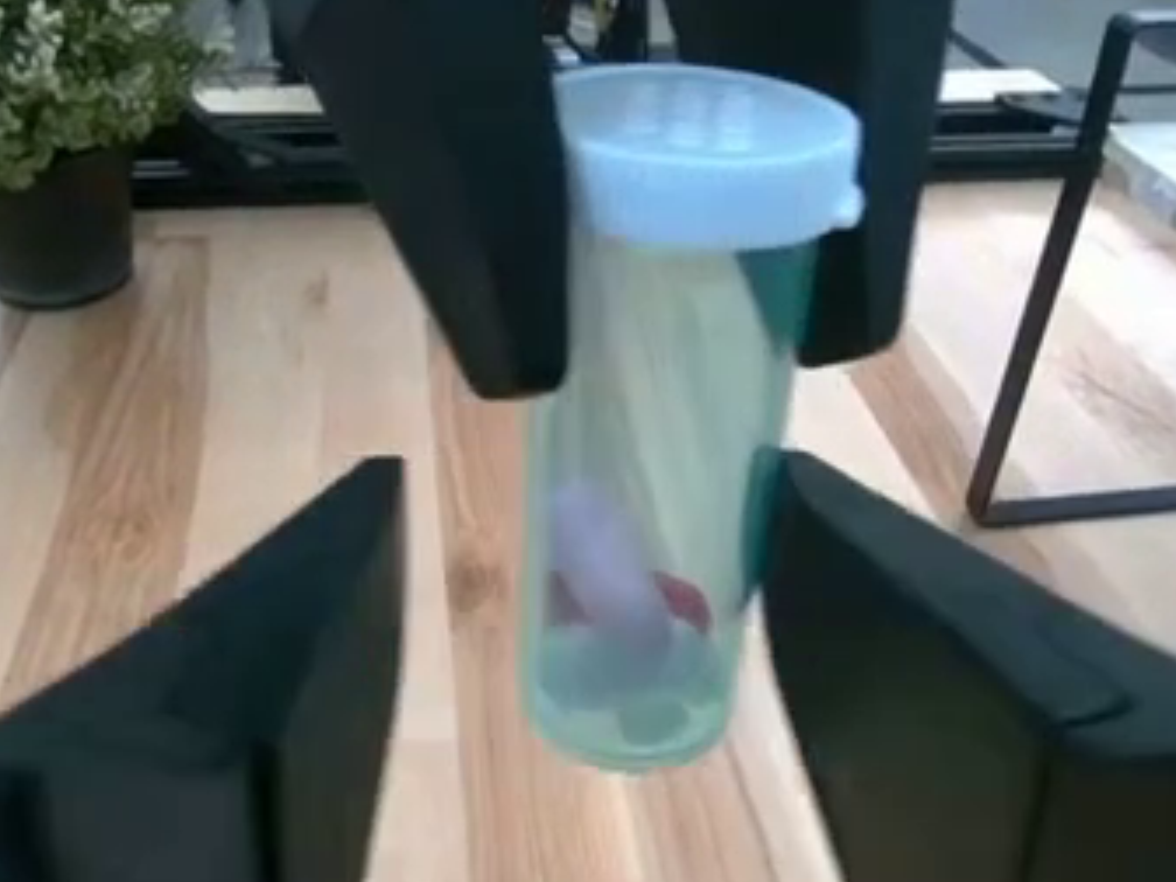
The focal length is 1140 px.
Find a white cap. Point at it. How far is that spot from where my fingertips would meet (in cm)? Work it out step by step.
Where the fingertips would meet: at (582, 501), depth ≈ 10.9 cm
White cap: at (712, 148), depth ≈ 8.6 cm
Forward = object depth − fingertip depth = 8.6 − 10.9 = -2.3 cm
Right of the fingertips ≈ 0.8 cm
Down from the fingertips ≈ -3.1 cm
Distance = √(forward² + right² + down²) = √((-2.3)² + 0.8² + (-3.1)²) = 3.9 cm
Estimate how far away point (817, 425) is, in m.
0.449
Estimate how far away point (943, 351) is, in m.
0.497
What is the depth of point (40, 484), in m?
0.418
